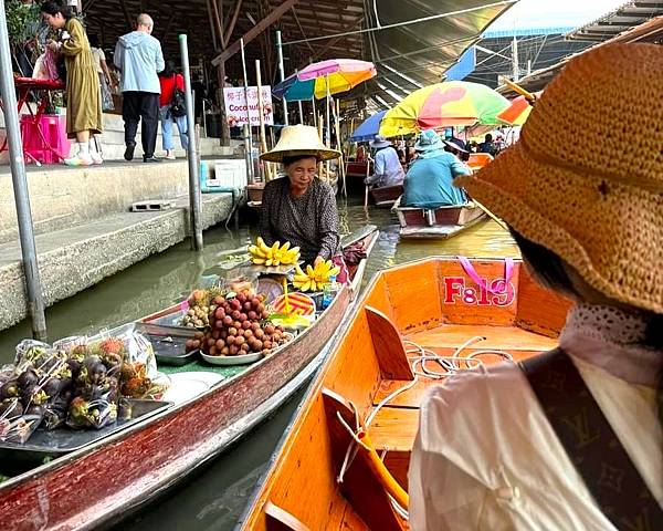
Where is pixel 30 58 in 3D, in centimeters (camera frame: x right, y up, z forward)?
(-298, 205, 646)

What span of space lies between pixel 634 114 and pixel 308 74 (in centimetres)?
936

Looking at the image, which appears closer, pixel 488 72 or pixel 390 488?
pixel 390 488

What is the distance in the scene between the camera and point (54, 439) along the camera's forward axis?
2.21 meters

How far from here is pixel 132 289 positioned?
6043 mm

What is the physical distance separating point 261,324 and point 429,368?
2.79ft

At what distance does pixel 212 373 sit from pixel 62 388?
30.2 inches

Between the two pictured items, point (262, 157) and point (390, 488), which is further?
point (262, 157)

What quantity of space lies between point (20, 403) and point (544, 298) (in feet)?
8.18

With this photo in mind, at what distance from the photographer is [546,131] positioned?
2.43 ft

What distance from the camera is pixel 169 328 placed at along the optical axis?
11.0 feet

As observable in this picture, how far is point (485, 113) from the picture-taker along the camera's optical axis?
8945 millimetres

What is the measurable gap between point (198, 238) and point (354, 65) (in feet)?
13.1

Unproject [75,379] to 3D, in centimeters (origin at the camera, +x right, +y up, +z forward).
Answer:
(-93, -42, 239)

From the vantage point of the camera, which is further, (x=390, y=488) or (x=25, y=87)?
(x=25, y=87)

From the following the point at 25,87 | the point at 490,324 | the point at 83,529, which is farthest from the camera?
the point at 25,87

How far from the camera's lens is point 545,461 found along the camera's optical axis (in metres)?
0.71

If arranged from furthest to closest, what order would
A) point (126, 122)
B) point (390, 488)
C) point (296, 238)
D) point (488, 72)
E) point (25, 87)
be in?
point (488, 72)
point (126, 122)
point (25, 87)
point (296, 238)
point (390, 488)

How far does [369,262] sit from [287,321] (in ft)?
15.0

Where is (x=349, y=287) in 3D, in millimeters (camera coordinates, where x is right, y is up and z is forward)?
(117, -138, 4184)

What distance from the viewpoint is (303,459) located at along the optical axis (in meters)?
1.70

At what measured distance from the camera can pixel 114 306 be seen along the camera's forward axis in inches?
215

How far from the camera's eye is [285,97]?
1103 cm
